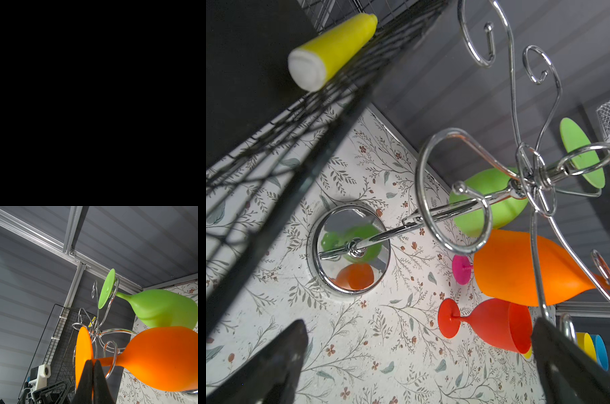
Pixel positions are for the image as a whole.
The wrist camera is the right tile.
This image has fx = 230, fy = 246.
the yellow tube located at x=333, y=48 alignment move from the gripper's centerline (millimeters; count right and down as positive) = (-39, -100)
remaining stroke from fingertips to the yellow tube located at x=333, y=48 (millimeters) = 65
